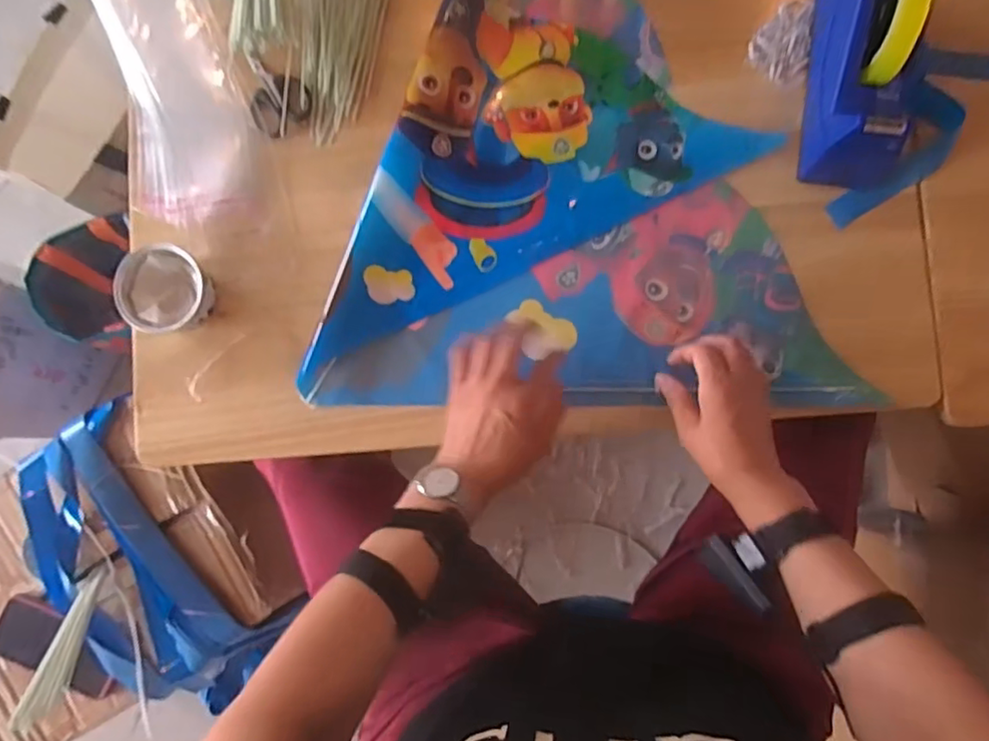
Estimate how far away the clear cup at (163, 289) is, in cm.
58.1
